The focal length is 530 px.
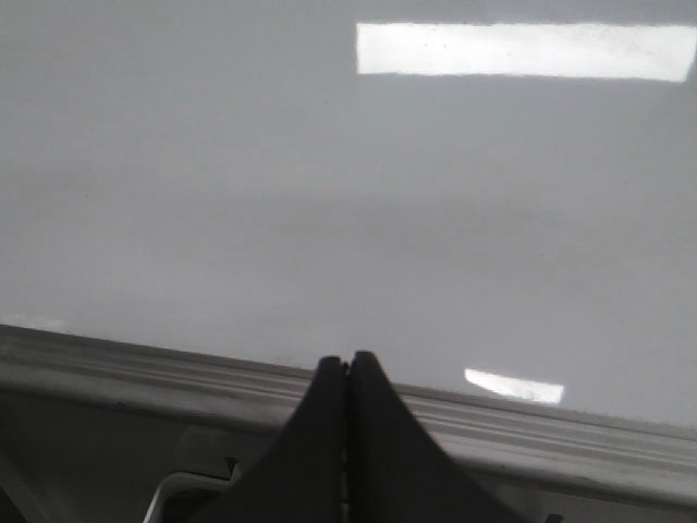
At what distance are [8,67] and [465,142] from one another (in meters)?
0.212

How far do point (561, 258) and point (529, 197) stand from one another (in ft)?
0.089

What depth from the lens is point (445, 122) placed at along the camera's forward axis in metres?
0.224

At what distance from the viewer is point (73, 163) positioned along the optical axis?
0.785 feet

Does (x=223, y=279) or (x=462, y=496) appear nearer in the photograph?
(x=462, y=496)

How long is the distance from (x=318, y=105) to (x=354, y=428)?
0.169 meters

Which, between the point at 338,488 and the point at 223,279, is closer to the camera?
the point at 338,488

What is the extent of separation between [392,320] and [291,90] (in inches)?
4.29

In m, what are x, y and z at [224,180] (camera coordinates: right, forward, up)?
(-0.055, 0.230, 0.030)

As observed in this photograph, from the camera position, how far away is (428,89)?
0.228 meters

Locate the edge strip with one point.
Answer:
(132, 366)

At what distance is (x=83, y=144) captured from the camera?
24.0cm

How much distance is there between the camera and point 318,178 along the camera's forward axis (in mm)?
226

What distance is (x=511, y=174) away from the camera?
0.218 m

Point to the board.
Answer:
(523, 51)

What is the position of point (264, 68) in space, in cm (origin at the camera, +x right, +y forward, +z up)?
(-3.9, 23.7, 8.1)

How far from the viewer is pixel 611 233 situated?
0.692ft

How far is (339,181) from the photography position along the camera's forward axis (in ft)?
0.739

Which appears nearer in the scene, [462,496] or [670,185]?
[462,496]
